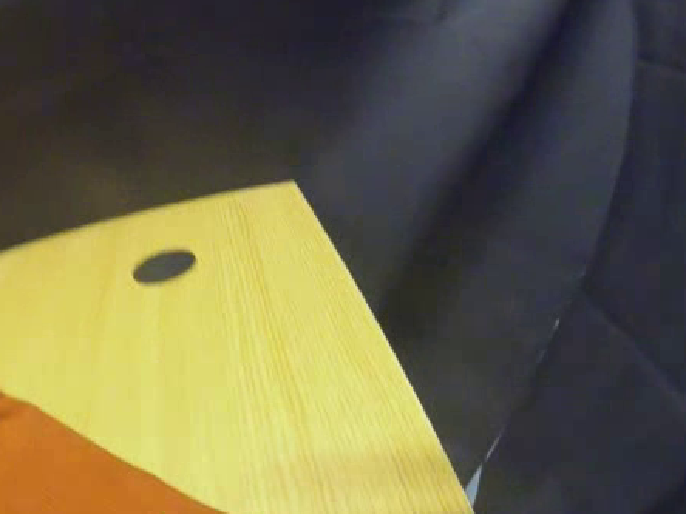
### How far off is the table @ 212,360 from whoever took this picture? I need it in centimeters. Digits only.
28.4

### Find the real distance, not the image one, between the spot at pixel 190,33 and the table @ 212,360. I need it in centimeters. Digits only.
34.2

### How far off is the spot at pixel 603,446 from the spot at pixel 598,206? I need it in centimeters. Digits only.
34.3

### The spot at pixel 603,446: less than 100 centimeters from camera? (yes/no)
yes

